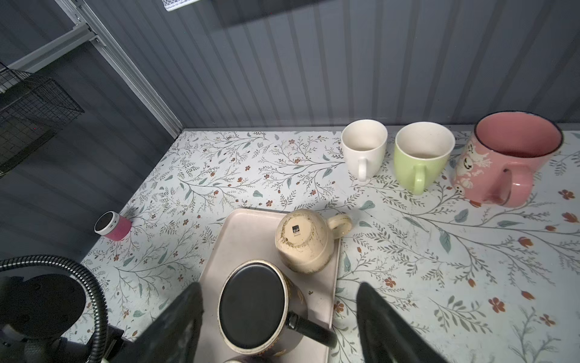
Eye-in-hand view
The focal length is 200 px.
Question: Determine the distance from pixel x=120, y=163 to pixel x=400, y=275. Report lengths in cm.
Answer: 86.2 centimetres

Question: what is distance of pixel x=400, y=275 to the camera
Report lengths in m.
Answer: 0.325 metres

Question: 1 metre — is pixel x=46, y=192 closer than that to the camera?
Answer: yes

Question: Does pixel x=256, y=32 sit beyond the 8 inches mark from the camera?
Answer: yes

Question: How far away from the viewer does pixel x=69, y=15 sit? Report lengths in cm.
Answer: 56.5 centimetres

